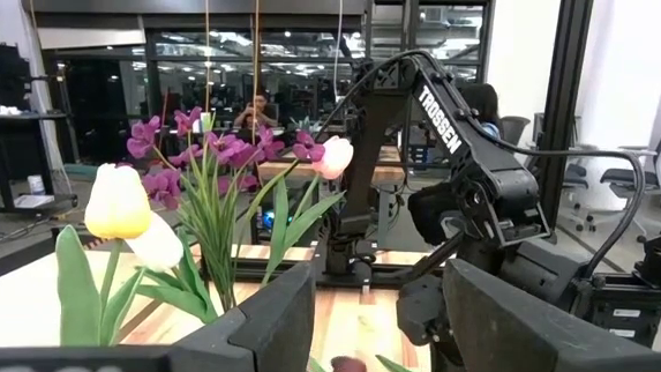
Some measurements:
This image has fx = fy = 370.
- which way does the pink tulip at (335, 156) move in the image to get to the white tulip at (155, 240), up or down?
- down
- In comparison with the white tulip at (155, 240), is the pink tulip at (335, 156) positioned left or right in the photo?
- right
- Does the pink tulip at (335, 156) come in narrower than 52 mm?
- yes
